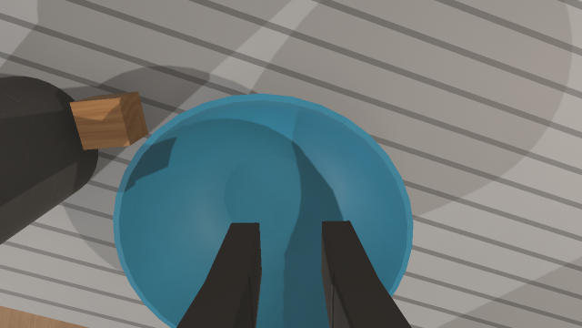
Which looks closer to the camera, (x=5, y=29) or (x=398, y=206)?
(x=398, y=206)

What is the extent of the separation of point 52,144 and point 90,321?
0.530 feet

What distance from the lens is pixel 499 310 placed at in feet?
0.88

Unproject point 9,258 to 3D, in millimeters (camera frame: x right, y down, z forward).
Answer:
(-204, 68, 254)

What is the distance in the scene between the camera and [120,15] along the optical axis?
0.20 meters

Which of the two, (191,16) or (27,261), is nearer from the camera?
(191,16)

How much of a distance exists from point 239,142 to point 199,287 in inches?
3.74

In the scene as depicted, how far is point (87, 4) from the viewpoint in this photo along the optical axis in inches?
7.85

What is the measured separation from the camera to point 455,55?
0.21 meters

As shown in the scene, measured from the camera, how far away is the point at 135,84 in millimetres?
214

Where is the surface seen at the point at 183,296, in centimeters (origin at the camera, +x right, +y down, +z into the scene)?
(-6.5, 8.0, 21.3)

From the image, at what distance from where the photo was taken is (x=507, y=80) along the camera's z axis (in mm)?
213

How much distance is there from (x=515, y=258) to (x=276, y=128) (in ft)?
0.65

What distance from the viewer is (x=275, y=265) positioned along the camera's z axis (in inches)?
9.56

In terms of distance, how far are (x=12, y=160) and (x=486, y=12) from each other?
0.26m

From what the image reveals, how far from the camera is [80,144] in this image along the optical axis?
0.680 ft

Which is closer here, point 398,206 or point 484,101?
point 398,206
